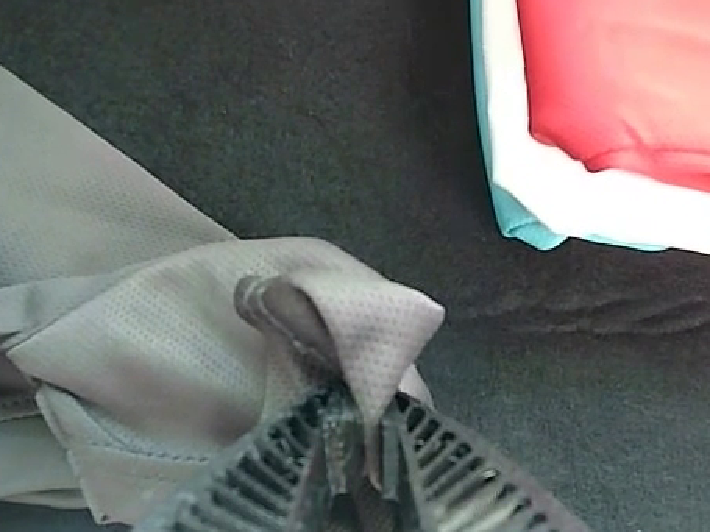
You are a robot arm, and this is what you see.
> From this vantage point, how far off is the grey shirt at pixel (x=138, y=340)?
Depth: 153 mm.
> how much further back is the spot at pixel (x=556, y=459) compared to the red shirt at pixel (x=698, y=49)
Approximately 38 mm.
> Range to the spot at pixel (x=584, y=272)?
215 mm or so.
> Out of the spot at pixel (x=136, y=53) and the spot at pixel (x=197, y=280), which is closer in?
the spot at pixel (x=197, y=280)
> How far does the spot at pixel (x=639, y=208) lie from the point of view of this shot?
I'd say 171 mm.
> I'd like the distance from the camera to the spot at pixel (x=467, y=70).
About 227 mm from the camera.
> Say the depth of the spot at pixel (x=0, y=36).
Maybe 221 mm.
